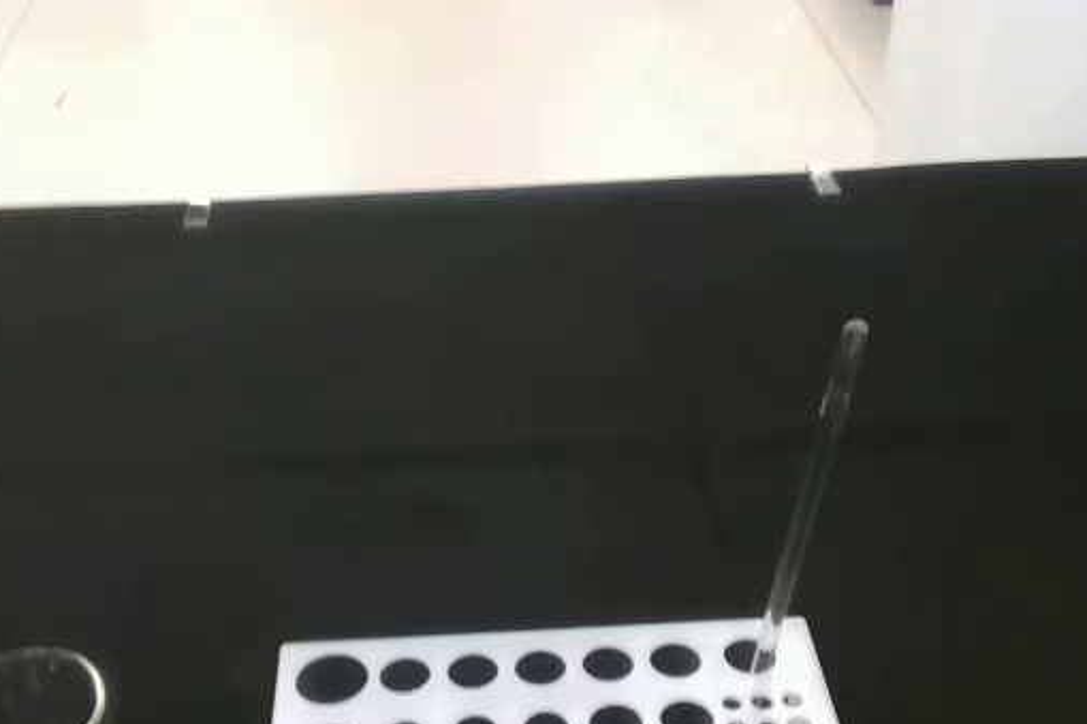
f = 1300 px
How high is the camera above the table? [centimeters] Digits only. 49.5
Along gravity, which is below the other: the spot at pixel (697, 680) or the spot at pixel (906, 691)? spot at pixel (906, 691)
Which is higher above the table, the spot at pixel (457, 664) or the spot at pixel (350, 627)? spot at pixel (457, 664)
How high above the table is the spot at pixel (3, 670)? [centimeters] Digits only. 9.3
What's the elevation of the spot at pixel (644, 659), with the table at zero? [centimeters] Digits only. 8.6
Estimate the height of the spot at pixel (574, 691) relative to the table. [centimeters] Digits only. 8.6
